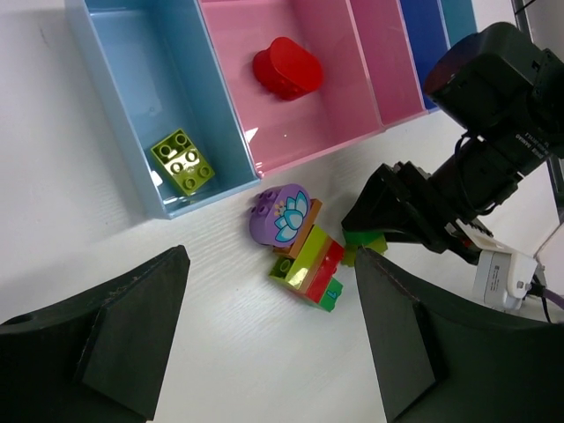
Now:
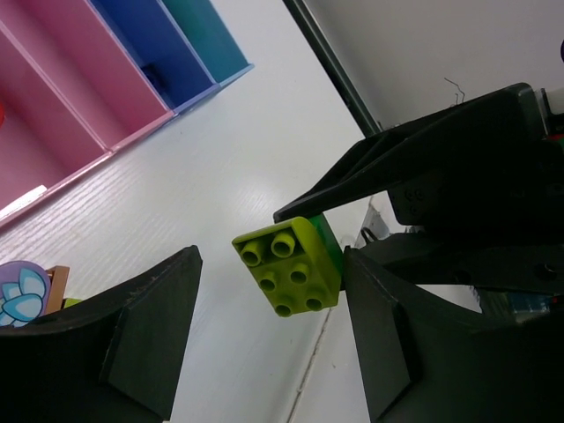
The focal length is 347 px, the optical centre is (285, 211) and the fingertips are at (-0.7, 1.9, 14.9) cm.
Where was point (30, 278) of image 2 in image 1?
[301, 200]
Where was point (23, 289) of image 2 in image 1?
[296, 206]
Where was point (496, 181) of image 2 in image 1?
out of view
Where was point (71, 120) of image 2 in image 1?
[366, 98]
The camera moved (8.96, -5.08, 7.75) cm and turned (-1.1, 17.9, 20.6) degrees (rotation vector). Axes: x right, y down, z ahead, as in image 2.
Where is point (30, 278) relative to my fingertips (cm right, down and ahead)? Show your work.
In image 1: (301, 200)
Lens distortion: small
Corrected for the turn = (301, 200) rotated by (1.1, -17.9, -20.6) degrees = (186, 208)
Disparity in x = 186 - 30 = 156 px
Pixels from centre = 186 - 285 = -99 px
Depth = (focal length * move right - pixels from centre * move ahead) / disparity = (347 * 8.96 - (-99) * 7.75) / 156 = (3109.12 - (-767.25)) / 156 = 3876.37 / 156 = 24.8 cm
Right of the camera ~ -18.5 cm
Down from the camera ~ 4.9 cm
Offset = (right, down, depth) - fingertips = (-18.5, 4.9, 24.8) - (-0.7, 1.9, 14.9) = (-17.8, 3.0, 9.9) cm
Between the fingers? no
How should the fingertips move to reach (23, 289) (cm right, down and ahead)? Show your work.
In image 1: (296, 206)
Lens distortion: small
Corrected for the turn = (296, 206) rotated by (1.1, -17.9, -20.6) degrees = (184, 215)
Disparity in x = 184 - 23 = 161 px
Pixels from centre = 184 - 285 = -101 px
Depth = (focal length * move right - pixels from centre * move ahead) / disparity = (347 * 8.96 - (-101) * 7.75) / 161 = (3109.12 - (-782.75)) / 161 = 3891.87 / 161 = 24.2 cm
Right of the camera ~ -18.6 cm
Down from the camera ~ 5.5 cm
Offset = (right, down, depth) - fingertips = (-18.6, 5.5, 24.2) - (-0.7, 1.9, 14.9) = (-17.9, 3.6, 9.3) cm
Between the fingers? no
